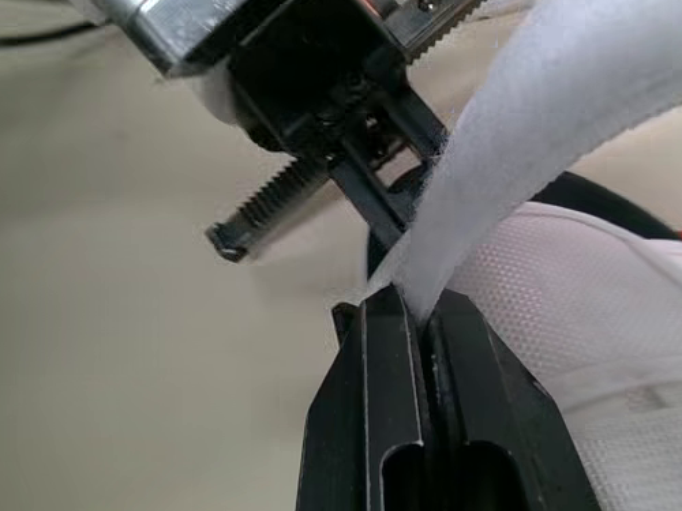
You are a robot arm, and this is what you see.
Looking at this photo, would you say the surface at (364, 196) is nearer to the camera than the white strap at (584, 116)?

No

